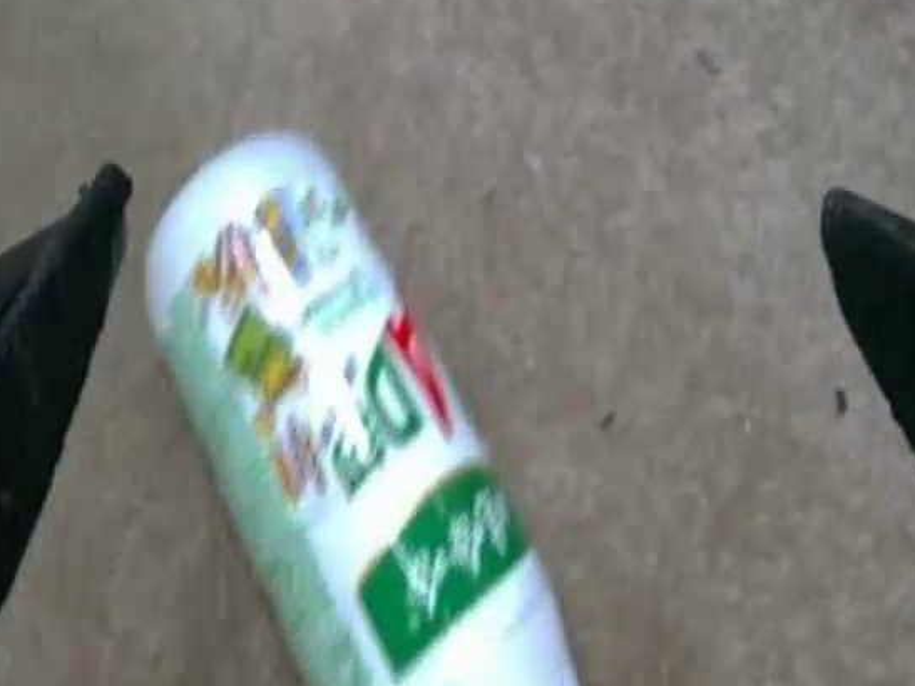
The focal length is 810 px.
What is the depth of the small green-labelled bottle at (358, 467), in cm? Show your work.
Real span ≈ 5.1 cm
Edges: (235, 522), (469, 418)
Apparent span = sqrt((469 - 235)^2 + (522 - 418)^2) = 256 px
Distance = focal length * real span / apparent span = 810 * 5.1 / 256 = 16.1 cm
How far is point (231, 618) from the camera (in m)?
0.187
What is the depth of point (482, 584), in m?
0.150
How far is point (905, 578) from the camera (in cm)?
21.9
